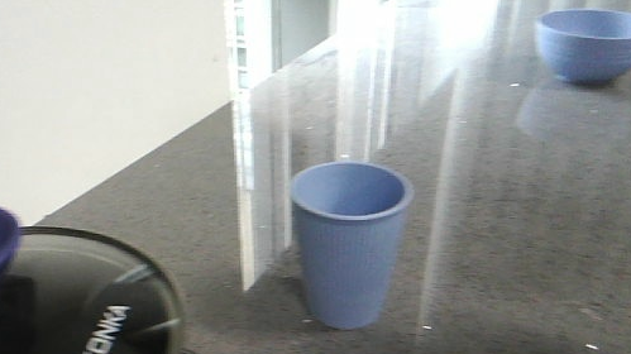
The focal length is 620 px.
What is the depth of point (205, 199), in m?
0.640
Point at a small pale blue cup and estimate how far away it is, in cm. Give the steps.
Location: (350, 205)
Endpoints: (317, 319), (359, 162)
Apparent size = √((359 - 317)² + (319 - 162)²) = 163 px
Real size ≈ 12.1 cm
Depth = focal length × real size / apparent size = 620 × 12.1 / 163 = 46.0 cm
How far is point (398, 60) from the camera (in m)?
0.956
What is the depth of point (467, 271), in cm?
52.2
